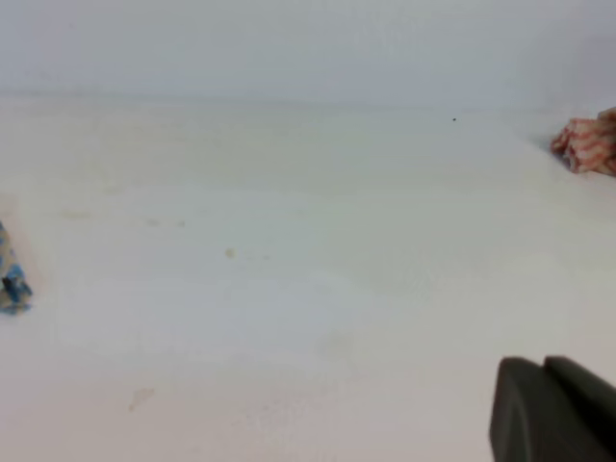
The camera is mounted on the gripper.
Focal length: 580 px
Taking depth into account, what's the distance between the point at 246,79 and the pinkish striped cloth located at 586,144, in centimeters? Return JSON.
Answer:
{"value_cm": 29.7}
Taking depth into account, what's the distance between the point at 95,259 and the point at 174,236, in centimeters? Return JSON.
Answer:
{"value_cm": 5.3}
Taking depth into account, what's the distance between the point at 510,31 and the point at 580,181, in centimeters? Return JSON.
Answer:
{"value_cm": 15.3}
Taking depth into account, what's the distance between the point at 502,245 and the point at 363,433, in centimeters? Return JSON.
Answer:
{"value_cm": 18.4}
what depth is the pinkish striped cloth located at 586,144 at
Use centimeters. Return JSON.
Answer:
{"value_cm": 44.7}
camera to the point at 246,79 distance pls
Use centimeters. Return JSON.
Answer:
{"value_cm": 55.2}
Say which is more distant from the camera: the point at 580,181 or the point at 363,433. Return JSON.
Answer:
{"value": "point at 580,181"}
